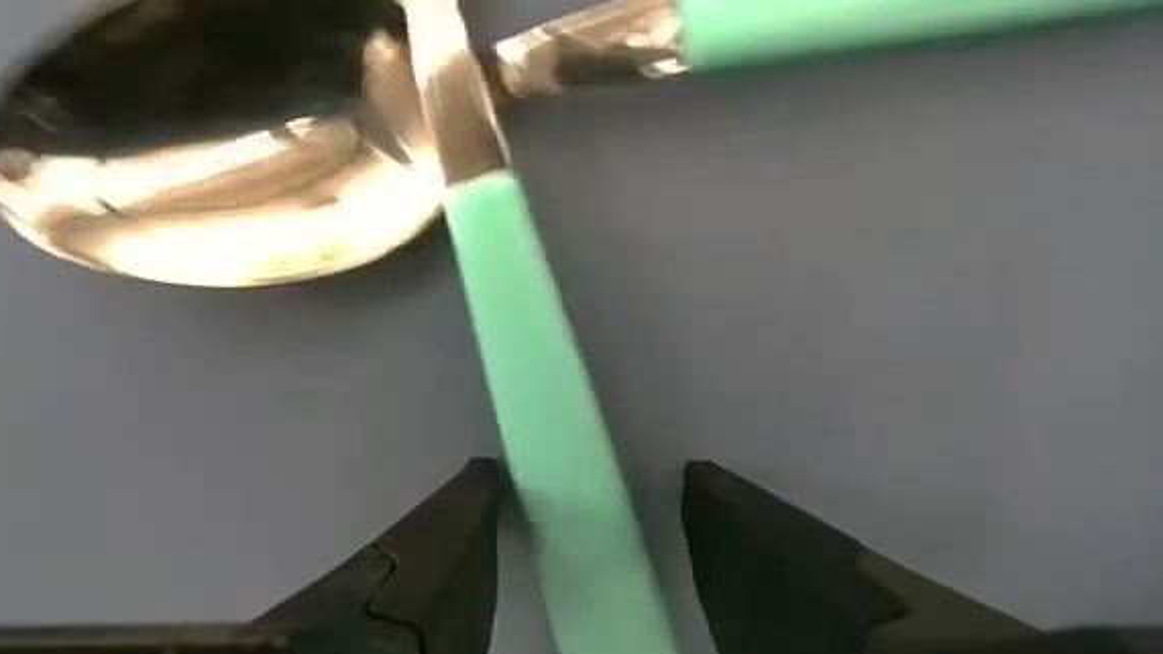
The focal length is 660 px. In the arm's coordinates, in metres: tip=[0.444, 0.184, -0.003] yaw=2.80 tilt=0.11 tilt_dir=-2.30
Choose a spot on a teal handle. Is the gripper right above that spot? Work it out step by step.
Teal handle: at (540, 469)
Going straight down, the gripper lands at: (596, 488)
Offset right in the image: about -0.010 m
Offset up in the image: about 0.009 m
Image right, in the arm's axes = (cos(yaw), sin(yaw)) = (cos(2.80), sin(2.80)) = (-0.942, 0.335)
Image up, in the arm's axes = (-sin(yaw), cos(yaw)) = (-0.335, -0.942)
Move = offset right * image right + offset up * image up = -0.010 * (-0.942, 0.335) + 0.009 * (-0.335, -0.942) = (0.006, -0.012) m
Goal = tip + move = (0.444, 0.184) + (0.006, -0.012) = (0.450, 0.172) m
Distance to move = sqrt(0.006^2 + (-0.012)^2) = 0.013 m
Lined up (within 0.02 m)? 0.013 < 0.02, so yes
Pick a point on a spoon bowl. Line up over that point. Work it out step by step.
Spoon bowl: at (204, 166)
Going straight down, the gripper lands at: (596, 488)
Offset right in the image: about -0.053 m
Offset up in the image: about 0.051 m
Image right, in the arm's axes = (cos(yaw), sin(yaw)) = (cos(2.80), sin(2.80)) = (-0.942, 0.335)
Image up, in the arm's axes = (-sin(yaw), cos(yaw)) = (-0.335, -0.942)
Move = offset right * image right + offset up * image up = -0.053 * (-0.942, 0.335) + 0.051 * (-0.335, -0.942) = (0.033, -0.066) m
Goal = tip + move = (0.444, 0.184) + (0.033, -0.066) = (0.477, 0.118) m
Distance to move = sqrt(0.033^2 + (-0.066)^2) = 0.074 m
Lined up already (within 0.02 m)? 0.074 >= 0.02, so no
